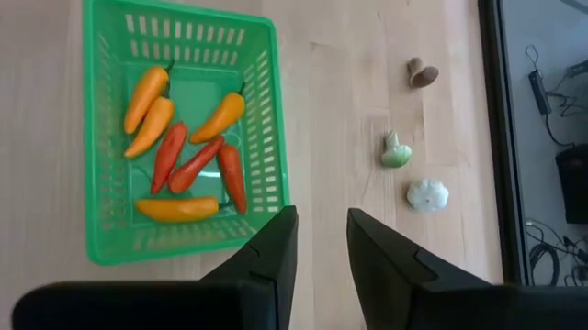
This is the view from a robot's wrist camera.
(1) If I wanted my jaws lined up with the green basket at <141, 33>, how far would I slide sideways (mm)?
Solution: Left 112 millimeters
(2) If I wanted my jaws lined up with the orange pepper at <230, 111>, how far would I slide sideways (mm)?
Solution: Left 62 millimeters
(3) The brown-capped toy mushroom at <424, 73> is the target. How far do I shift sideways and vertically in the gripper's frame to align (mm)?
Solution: Right 122 millimeters, up 38 millimeters
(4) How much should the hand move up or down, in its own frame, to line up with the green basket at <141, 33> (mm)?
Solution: Up 70 millimeters
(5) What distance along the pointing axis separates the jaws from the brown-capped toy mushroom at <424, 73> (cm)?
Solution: 22.9 centimeters
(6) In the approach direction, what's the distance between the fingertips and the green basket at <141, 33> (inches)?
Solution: 4.6 inches
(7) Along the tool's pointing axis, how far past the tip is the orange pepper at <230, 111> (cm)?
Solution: 13.5 centimeters
